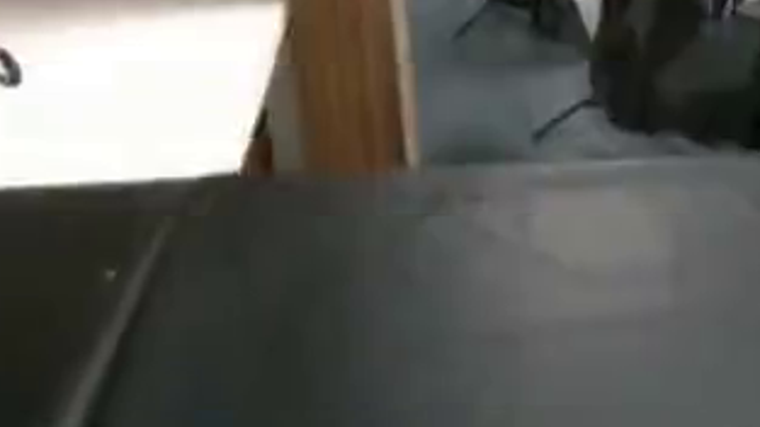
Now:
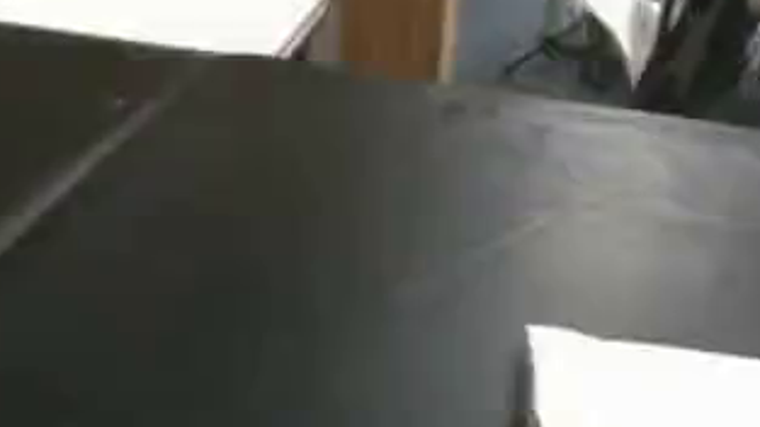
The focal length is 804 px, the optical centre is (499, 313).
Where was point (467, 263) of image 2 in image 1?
[485, 409]
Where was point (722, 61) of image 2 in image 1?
[677, 18]
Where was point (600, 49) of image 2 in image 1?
out of view
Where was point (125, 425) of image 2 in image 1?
out of view
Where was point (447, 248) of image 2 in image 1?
[463, 394]
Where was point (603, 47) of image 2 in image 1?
out of view
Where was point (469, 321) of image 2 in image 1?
out of view
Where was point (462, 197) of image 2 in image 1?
[464, 321]
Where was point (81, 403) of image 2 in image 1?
out of view
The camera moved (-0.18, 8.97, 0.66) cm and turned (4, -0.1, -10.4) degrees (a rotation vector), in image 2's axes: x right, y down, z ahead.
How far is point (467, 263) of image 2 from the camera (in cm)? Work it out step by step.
Same point in image 1: (485, 409)
Lens distortion: small
Without the rotation = (485, 409) rotated by (-4, 0.1, 10.4) degrees = (464, 462)
Shift in y = 462 - 263 = 199 px
Pixels from centre = 462 - 313 = 149 px
Depth = (focal length * move down - pixels from centre * move ahead) / shift = (804 * 8.97 - 149 * 0.66) / 199 = (7211.88 - 98.34) / 199 = 7113.54 / 199 = 35.7 cm
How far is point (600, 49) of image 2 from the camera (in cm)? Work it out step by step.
Same point in image 1: out of view, so can't triangulate
Depth by eye ≈ 335.5 cm
